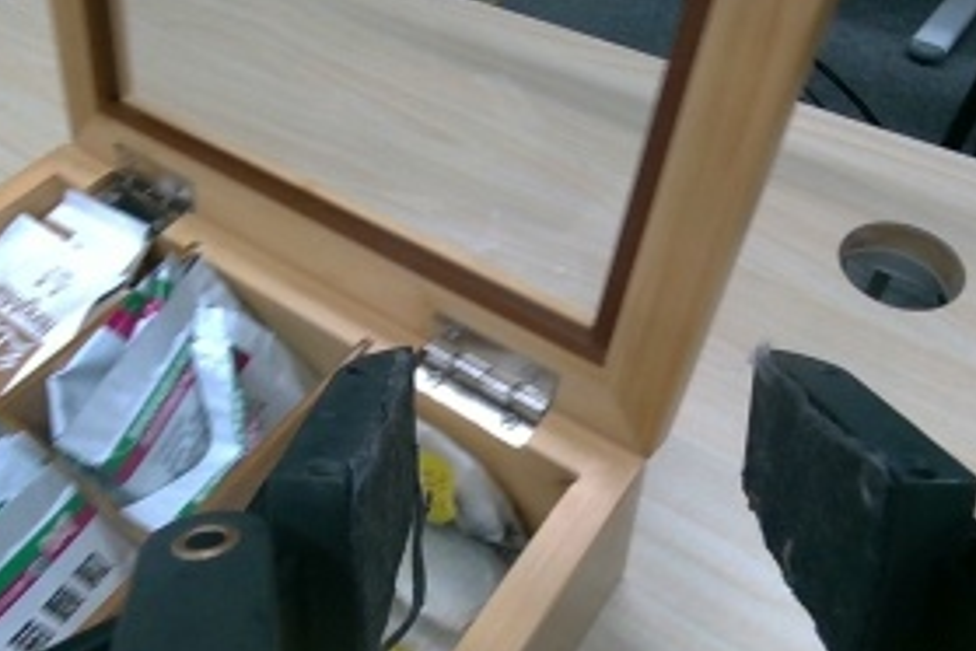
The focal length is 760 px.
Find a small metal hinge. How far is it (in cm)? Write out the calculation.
Location: (474, 376)
Edges: (425, 354), (544, 414)
Size in the image = √((544 − 425)² + (414 − 354)²) = 133 px
Physical size ≈ 3.6 cm
Depth = focal length × physical size ÷ size in the image = 760 × 3.6 ÷ 133 = 20.6 cm
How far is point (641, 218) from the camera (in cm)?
15.5
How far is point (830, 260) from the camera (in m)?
0.317
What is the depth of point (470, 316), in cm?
19.5
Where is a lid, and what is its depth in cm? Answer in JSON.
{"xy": [484, 166], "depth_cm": 36.0}
